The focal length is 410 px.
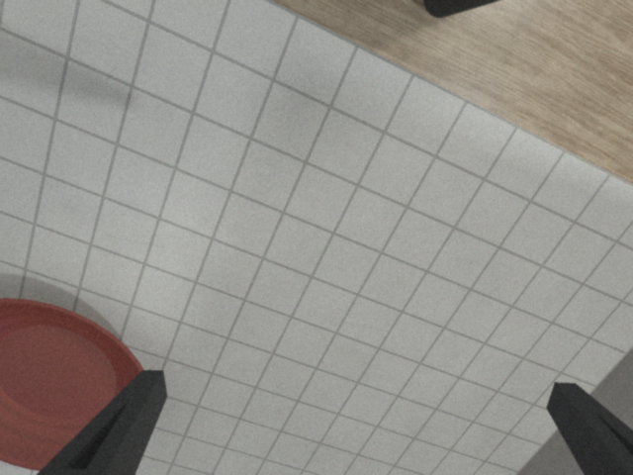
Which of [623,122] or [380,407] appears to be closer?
[380,407]

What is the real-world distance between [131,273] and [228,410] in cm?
12.9

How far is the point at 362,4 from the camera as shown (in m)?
0.992

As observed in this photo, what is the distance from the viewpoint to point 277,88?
0.221 m

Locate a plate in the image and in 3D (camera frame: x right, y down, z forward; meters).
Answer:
(53, 378), at (-0.185, 0.099, 0.290)

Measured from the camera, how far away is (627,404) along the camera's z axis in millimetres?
422

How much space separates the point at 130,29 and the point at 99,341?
0.633 feet

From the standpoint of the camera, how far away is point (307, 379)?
0.301 m

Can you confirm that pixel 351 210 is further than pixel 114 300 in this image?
No

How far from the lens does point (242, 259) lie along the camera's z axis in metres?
0.261

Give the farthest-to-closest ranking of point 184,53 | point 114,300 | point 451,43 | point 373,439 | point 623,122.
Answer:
point 623,122 → point 451,43 → point 373,439 → point 114,300 → point 184,53

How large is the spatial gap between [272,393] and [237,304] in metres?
0.080

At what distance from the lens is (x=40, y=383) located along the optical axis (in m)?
0.291

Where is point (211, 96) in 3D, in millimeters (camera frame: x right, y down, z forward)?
(-57, -76, 222)

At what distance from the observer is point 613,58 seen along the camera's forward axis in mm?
1054

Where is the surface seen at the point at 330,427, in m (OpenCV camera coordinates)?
(0.011, 0.148, 0.320)

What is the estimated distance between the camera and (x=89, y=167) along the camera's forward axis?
235 millimetres

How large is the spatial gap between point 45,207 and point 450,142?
0.788ft
